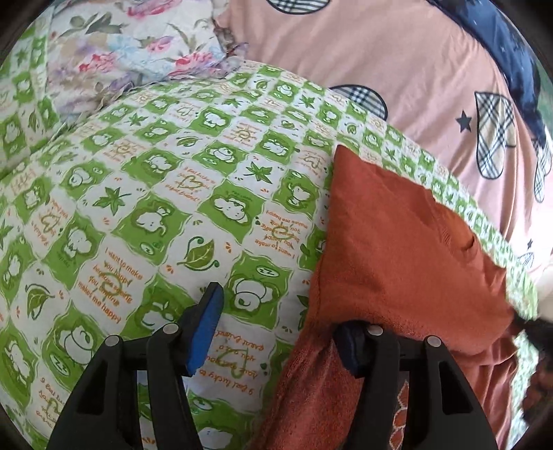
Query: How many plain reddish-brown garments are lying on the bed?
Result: Just one
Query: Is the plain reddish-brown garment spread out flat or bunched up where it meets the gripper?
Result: It is bunched up where it meets the gripper.
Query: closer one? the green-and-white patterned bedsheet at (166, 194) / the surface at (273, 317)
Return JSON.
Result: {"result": "surface at (273, 317)"}
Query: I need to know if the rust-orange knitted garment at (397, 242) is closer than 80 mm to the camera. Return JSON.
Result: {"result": false}
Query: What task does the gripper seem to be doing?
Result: It seems to be handling or folding a piece of clothing on a bed.
